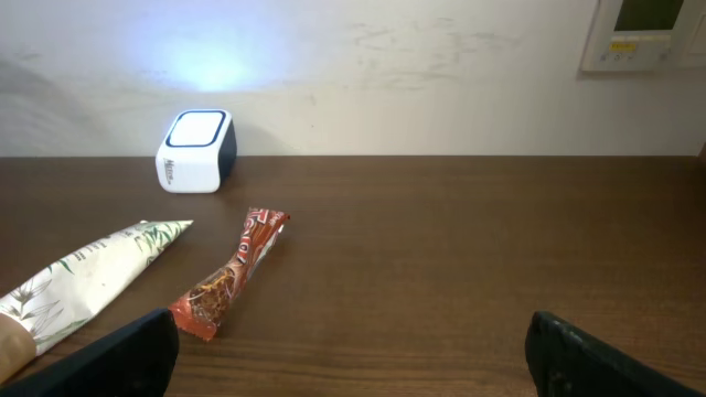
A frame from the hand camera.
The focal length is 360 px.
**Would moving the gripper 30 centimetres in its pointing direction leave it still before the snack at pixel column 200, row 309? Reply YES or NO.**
NO

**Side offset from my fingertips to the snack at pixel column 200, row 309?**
129 millimetres to the left

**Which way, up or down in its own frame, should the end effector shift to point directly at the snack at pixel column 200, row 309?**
down

